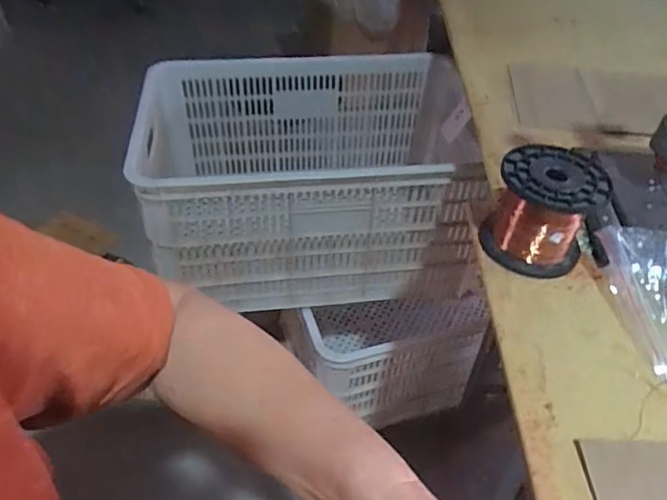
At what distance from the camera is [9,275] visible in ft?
0.884

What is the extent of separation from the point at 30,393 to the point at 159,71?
85.1 centimetres

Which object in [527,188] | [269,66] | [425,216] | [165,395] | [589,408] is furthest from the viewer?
[269,66]

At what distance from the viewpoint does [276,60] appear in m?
1.086

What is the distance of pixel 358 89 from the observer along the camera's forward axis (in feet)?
3.750

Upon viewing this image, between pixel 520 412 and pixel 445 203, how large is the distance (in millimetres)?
538

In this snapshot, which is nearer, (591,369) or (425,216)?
(591,369)

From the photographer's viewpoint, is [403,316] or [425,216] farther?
[403,316]

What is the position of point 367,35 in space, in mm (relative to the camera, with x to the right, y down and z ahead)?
(133, -826, 2114)

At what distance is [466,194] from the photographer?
35.00 inches

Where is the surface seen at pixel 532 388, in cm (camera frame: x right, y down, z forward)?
(15.7, 10.9, 43.1)

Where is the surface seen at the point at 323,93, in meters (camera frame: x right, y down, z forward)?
(-0.019, -0.316, 1.106)

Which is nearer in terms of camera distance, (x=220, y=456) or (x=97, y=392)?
(x=97, y=392)

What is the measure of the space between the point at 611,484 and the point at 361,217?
1.869 feet

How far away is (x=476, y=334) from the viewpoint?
1.047m

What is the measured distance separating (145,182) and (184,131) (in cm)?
38.1

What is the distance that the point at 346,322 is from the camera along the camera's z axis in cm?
143.9

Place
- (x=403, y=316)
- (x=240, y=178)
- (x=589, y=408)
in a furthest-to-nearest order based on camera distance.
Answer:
(x=403, y=316), (x=240, y=178), (x=589, y=408)

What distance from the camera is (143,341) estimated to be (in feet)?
1.146

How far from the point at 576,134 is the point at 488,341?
1.501ft

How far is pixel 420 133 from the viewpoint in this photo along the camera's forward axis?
127.0cm

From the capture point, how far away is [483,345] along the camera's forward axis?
3.542 ft

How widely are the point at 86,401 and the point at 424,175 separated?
0.614m
